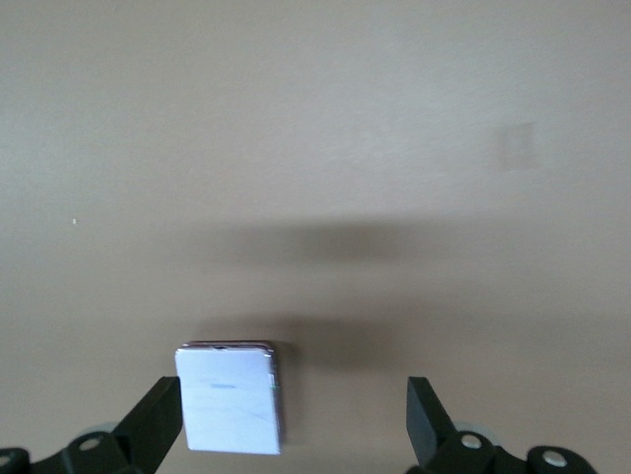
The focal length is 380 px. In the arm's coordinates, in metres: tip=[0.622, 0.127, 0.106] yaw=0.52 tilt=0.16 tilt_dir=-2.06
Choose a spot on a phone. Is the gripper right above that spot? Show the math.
Phone: at (229, 379)
Going straight down, the gripper lands at: (325, 299)
Offset right in the picture ≈ -0.071 m
Offset up in the picture ≈ -0.058 m
Picture right, in the arm's axes = (cos(yaw), sin(yaw)) = (cos(0.52), sin(0.52)) = (0.868, 0.497)
Picture up, in the arm's axes = (-sin(yaw), cos(yaw)) = (-0.497, 0.868)
Move = offset right × picture right + offset up × picture up = -0.071 × (0.868, 0.497) + (-0.058) × (-0.497, 0.868) = (-0.033, -0.086) m
Target = tip + move = (0.622, 0.127) + (-0.033, -0.086) = (0.589, 0.041) m
Length of the move = √((-0.033)² + (-0.086)²) = 0.092 m
Lined up (within 0.02 m)? 0.092 ≥ 0.02, so no
